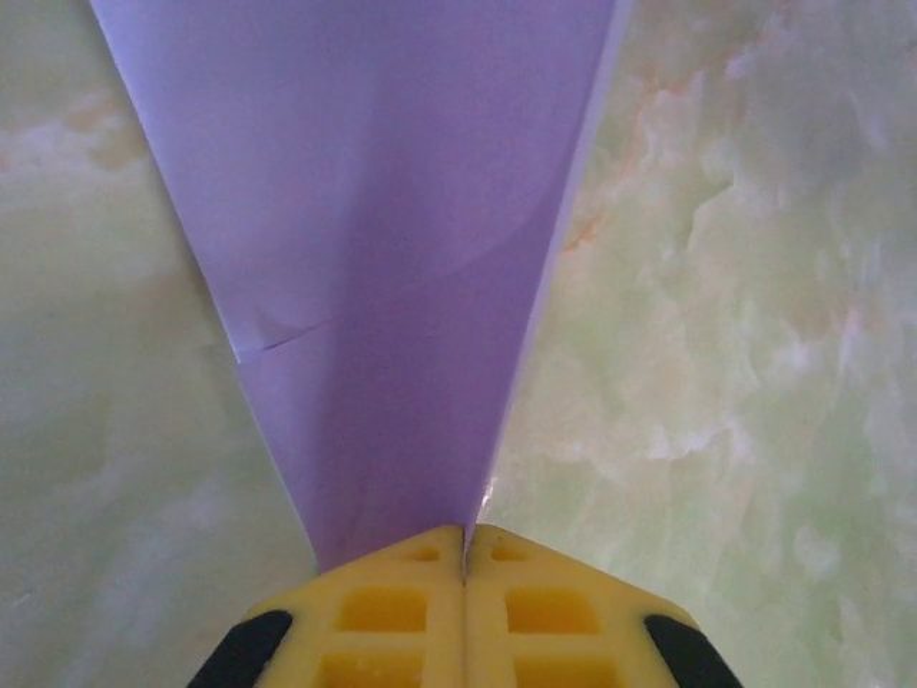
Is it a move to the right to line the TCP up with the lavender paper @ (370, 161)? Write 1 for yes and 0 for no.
0

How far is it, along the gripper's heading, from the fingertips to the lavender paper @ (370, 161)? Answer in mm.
26 mm

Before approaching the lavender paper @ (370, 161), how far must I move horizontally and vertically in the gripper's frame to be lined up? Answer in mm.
left by 16 mm, up by 54 mm

